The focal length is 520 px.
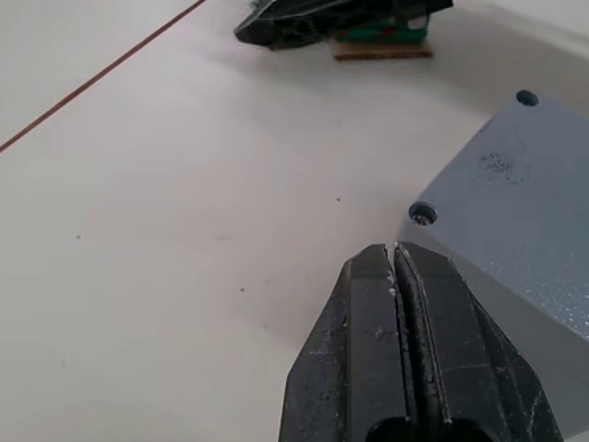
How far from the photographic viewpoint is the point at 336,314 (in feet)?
0.244

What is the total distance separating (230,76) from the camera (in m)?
0.257

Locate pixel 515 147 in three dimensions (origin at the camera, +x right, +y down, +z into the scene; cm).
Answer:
(6.8, -2.2, 15.4)

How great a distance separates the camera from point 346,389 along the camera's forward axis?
0.062 m

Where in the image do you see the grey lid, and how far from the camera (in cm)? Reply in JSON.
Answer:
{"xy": [576, 188], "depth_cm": 14.5}

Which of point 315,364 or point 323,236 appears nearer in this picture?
point 315,364

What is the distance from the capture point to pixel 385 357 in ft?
0.210

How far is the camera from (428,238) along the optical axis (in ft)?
0.449

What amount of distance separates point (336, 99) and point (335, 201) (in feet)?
0.193

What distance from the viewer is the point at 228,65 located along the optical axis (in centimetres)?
26.1

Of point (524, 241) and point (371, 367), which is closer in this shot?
point (371, 367)

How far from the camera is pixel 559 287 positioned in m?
0.127

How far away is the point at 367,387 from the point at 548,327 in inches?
3.35

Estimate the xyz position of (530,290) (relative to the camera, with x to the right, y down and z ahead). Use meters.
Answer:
(0.059, 0.018, 0.126)

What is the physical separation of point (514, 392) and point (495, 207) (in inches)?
3.51

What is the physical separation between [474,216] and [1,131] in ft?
0.678

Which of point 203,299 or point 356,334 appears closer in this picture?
point 356,334

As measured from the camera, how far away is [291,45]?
0.252m
